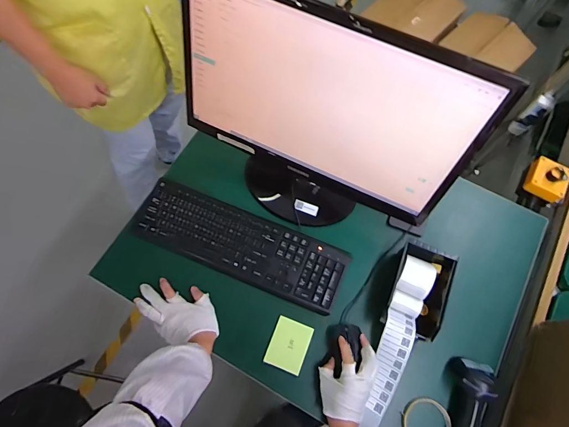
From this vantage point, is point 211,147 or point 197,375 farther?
point 211,147

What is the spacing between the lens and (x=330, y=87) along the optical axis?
0.646 meters

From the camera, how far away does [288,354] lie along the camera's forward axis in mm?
710

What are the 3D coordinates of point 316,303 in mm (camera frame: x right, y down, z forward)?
(65, 181, 739)

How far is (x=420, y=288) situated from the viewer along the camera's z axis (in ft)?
2.361

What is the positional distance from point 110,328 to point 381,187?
1.276 metres

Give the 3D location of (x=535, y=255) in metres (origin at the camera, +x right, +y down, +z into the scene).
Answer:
(0.555, 0.092, 0.811)

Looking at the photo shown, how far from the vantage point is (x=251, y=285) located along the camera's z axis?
74.9cm

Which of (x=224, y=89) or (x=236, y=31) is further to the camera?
(x=224, y=89)

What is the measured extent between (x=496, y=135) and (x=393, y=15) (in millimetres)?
693

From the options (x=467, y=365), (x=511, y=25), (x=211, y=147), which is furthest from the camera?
(x=511, y=25)

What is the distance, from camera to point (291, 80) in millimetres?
658

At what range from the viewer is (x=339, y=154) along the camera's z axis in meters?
0.715

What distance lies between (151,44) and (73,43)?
0.574 feet

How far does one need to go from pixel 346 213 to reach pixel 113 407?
562mm

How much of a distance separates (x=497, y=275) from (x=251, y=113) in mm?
655

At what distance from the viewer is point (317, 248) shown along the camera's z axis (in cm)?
77.2

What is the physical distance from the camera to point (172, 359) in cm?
58.3

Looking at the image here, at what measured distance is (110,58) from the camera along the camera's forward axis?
87.4 cm

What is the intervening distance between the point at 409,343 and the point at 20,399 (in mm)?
1056

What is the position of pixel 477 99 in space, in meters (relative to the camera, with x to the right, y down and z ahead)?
(0.270, -0.159, 0.513)

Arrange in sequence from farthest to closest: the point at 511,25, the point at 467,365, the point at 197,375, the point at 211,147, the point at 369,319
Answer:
the point at 511,25
the point at 211,147
the point at 369,319
the point at 467,365
the point at 197,375
